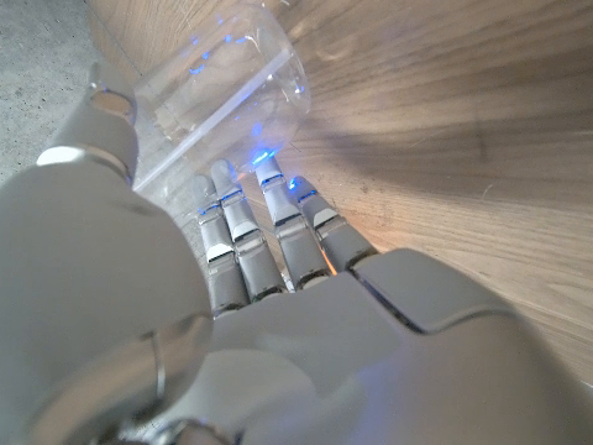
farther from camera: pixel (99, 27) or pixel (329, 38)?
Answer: Pixel (99, 27)
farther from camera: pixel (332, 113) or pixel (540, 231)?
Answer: Pixel (332, 113)
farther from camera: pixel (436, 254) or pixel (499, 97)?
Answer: Pixel (436, 254)
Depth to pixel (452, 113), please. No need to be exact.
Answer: 5 inches
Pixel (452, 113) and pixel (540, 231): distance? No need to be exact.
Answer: 3 inches
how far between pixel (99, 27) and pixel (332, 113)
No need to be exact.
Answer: 22 inches
